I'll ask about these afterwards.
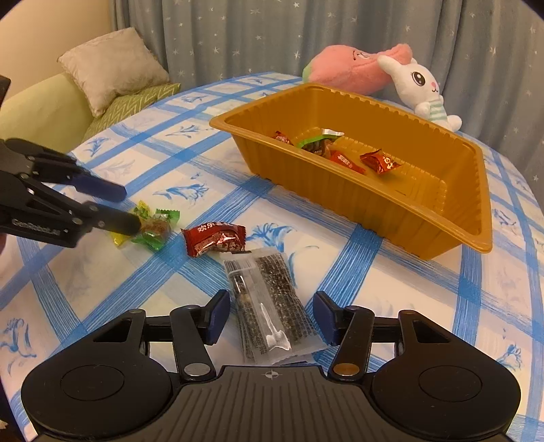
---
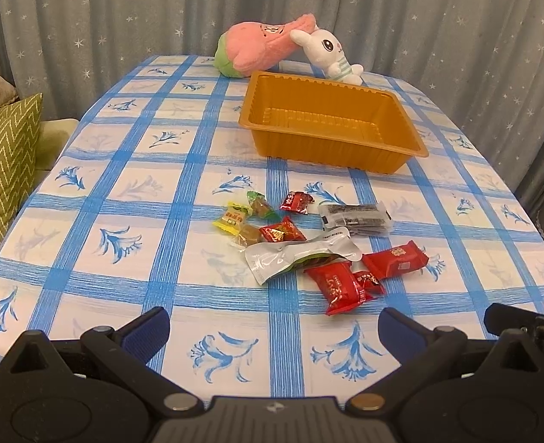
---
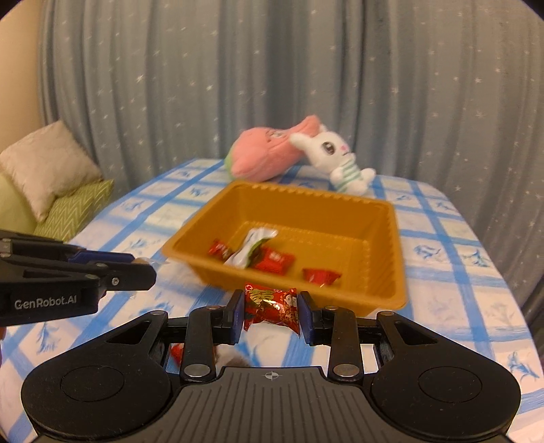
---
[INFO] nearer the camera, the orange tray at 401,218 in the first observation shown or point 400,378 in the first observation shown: point 400,378 in the first observation shown
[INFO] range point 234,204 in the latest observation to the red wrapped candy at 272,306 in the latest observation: 30.9 cm
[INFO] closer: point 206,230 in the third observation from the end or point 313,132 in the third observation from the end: point 206,230 in the third observation from the end
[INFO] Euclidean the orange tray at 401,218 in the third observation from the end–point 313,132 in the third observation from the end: 22.3 cm
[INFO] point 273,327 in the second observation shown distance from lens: 27.4 cm
